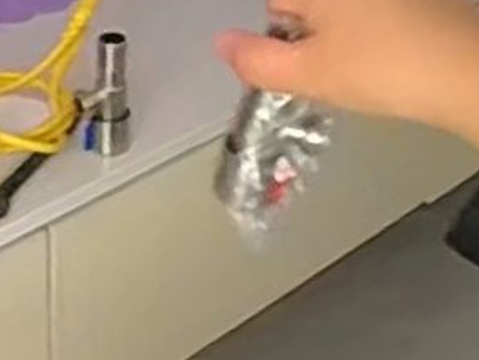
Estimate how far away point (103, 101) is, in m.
0.75
